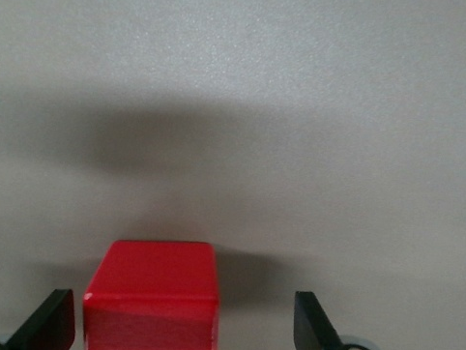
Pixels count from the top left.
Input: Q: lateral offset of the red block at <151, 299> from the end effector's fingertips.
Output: Left: 1.0 centimetres.
